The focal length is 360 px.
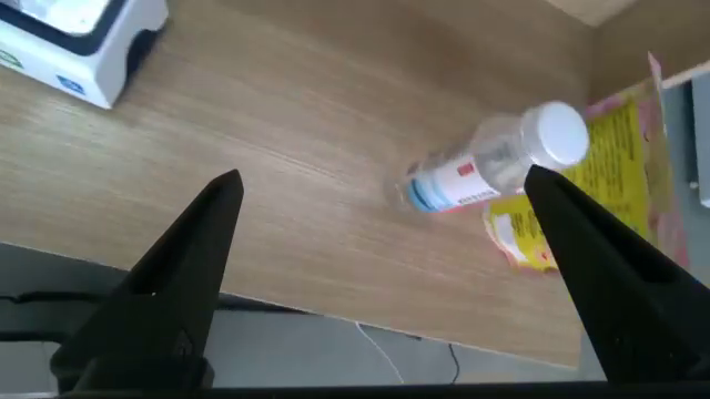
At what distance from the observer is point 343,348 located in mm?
1060

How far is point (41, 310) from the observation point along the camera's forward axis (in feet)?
2.41

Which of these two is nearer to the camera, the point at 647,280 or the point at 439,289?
the point at 647,280

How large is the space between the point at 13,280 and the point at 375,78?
874 millimetres

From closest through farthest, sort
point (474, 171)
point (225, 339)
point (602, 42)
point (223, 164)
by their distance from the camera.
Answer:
point (474, 171)
point (223, 164)
point (602, 42)
point (225, 339)

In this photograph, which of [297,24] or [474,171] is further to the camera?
[297,24]

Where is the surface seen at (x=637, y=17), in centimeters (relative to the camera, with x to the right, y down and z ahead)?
(36.1, -23.3, 45.8)

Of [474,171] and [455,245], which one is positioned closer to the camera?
[474,171]

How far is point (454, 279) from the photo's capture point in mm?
399

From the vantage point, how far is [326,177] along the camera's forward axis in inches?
14.27

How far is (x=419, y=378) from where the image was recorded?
113.2 centimetres

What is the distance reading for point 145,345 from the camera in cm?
6.7

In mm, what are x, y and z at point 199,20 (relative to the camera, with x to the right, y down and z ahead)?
(-145, -167, 336)

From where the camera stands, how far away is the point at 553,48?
486 millimetres

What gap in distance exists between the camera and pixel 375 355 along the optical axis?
1.09m

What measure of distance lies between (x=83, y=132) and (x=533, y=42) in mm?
516

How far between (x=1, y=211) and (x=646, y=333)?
0.38 metres

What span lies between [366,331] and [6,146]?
0.97 metres

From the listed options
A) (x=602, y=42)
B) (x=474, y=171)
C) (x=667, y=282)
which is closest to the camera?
(x=667, y=282)

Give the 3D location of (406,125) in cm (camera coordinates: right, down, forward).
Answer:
(5.7, -8.1, 39.9)

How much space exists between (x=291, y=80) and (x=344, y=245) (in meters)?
0.17

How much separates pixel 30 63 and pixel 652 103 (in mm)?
469

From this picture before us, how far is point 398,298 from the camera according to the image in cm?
37.5
